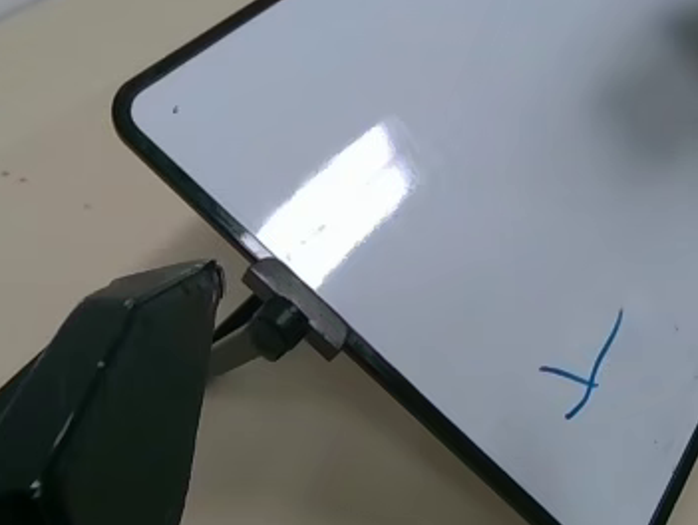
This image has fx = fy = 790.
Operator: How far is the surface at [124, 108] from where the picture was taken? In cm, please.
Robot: 22.1 centimetres
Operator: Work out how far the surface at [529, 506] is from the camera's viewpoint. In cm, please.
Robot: 21.7 centimetres
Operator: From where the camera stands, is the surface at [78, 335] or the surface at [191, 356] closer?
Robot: The surface at [78, 335]
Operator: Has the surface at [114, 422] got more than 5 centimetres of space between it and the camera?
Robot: Yes
